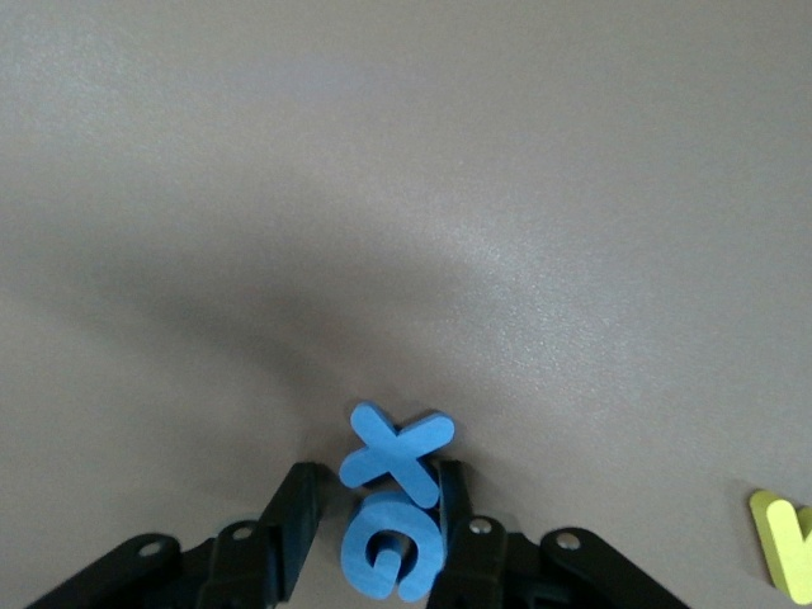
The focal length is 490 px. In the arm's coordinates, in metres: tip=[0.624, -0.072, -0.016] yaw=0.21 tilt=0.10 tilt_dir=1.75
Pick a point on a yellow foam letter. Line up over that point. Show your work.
Yellow foam letter: at (784, 532)
Where the gripper would land: (376, 485)
Gap right in the image: about 0.125 m
Gap up in the image: about -0.010 m
Image right, in the arm's axes = (cos(yaw), sin(yaw)) = (cos(0.21), sin(0.21)) = (0.978, 0.208)
Image up, in the arm's axes = (-sin(yaw), cos(yaw)) = (-0.208, 0.978)
Move = gap right * image right + gap up * image up = 0.125 * (0.978, 0.208) + (-0.010) * (-0.208, 0.978) = (0.124, 0.016) m
New position = tip + move = (0.624, -0.072) + (0.124, 0.016) = (0.748, -0.056) m
Distance to move = sqrt(0.124^2 + 0.016^2) = 0.125 m
Lined up before moving (within 0.02 m)? 0.125 >= 0.02, so no
